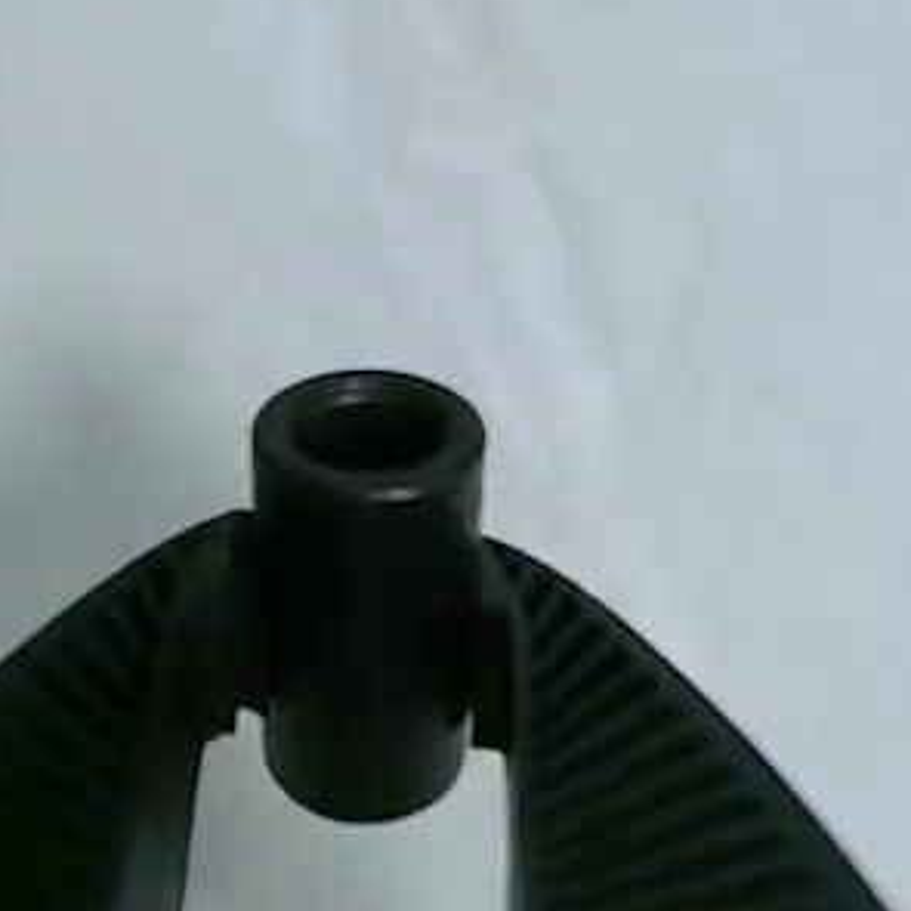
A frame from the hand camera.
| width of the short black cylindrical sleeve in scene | 22 mm |
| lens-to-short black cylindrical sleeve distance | 114 mm |
